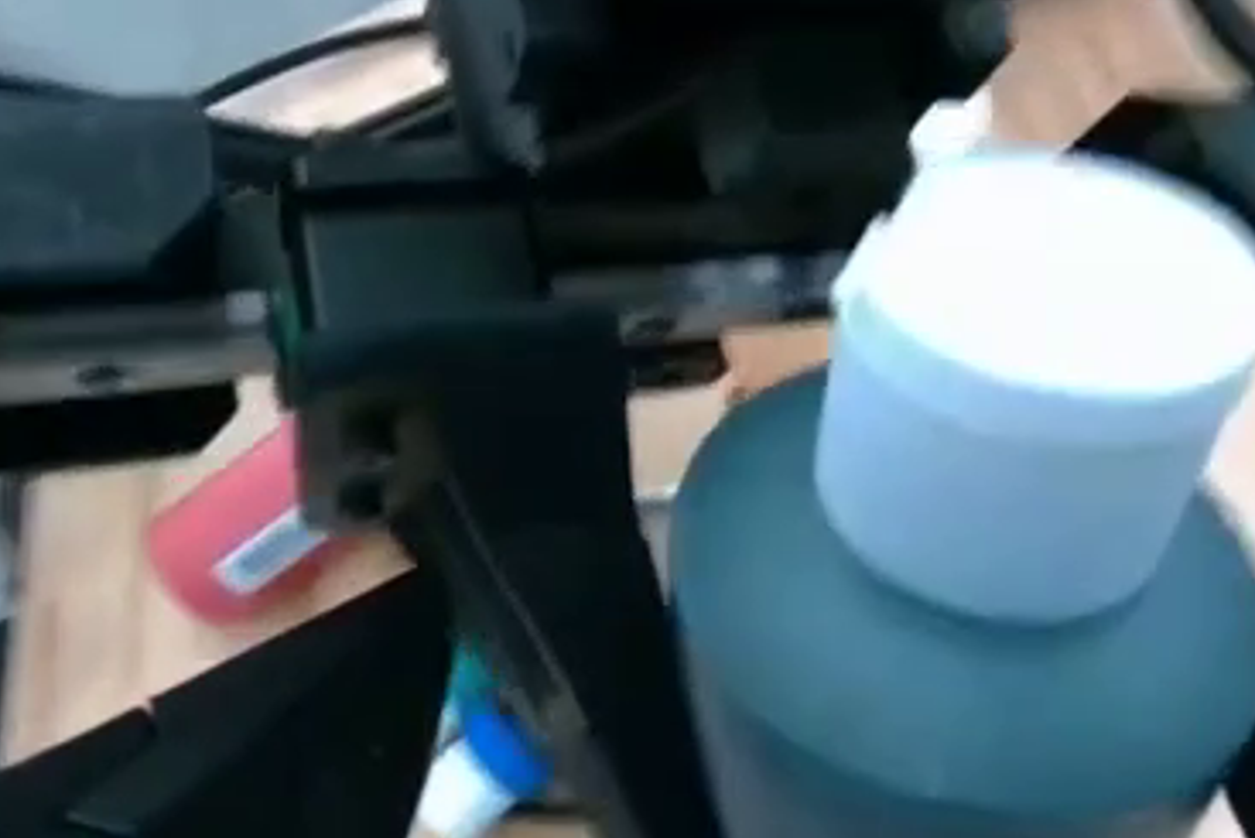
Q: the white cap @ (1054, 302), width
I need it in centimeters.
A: Maybe 2.5 cm.
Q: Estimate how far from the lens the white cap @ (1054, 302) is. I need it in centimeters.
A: It's roughly 6.9 cm from the lens.
